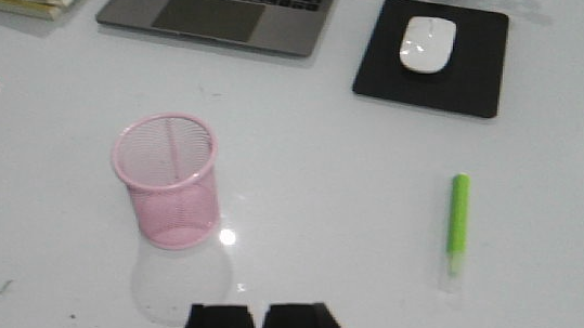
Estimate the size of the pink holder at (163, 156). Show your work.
True size ≈ 12.4 cm
Edges: (163, 114), (167, 248)
Size in pixels = √((167 − 163)² + (248 − 114)²) = 134 px
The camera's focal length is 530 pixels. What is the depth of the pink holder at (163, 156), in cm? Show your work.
Distance = focal length × true size / size in pixels = 530 × 12.4 / 134 = 49.0 cm
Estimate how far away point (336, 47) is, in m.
0.681
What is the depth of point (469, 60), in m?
0.650
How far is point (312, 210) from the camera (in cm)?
52.9
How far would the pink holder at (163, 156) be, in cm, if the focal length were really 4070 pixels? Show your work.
Distance = focal length × true size / size in pixels = 4070 × 12.4 / 134 = 376.6 cm
